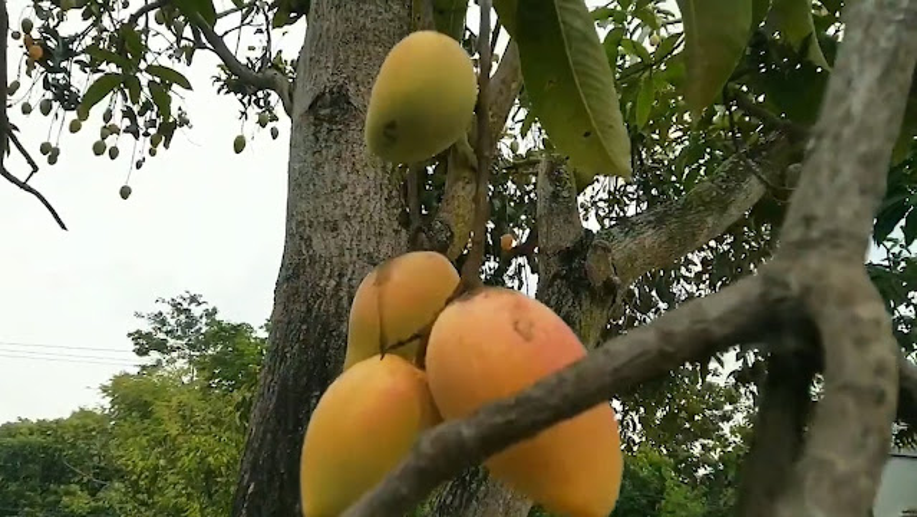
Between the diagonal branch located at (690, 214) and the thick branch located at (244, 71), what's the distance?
1.28 metres.

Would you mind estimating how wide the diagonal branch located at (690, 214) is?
0.12 metres.

